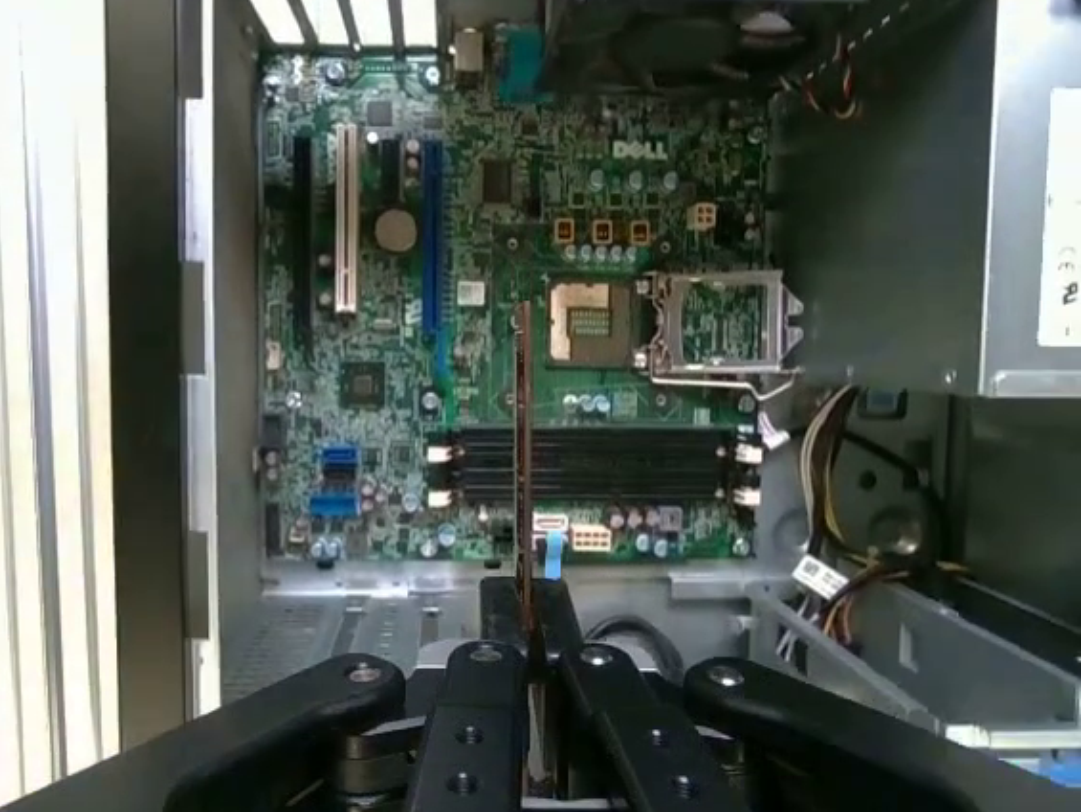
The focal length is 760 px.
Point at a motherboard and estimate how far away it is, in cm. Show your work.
Location: (437, 192)
Edge pixels: (261, 295), (768, 295)
Span in pixels = 768 - 261 = 507 px
Real span ≈ 24.6 cm
Distance = focal length · real span / span in pixels = 760 · 24.6 / 507 = 36.9 cm
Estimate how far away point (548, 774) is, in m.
0.120
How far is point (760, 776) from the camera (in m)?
0.101
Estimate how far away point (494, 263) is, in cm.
36.8
